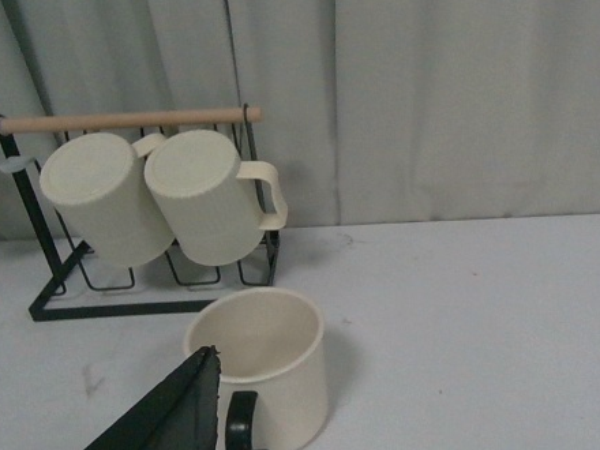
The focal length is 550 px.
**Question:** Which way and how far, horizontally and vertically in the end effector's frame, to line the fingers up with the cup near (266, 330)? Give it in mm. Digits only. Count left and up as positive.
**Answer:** 92, -210

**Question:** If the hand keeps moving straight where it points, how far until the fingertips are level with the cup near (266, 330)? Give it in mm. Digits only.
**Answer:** 248

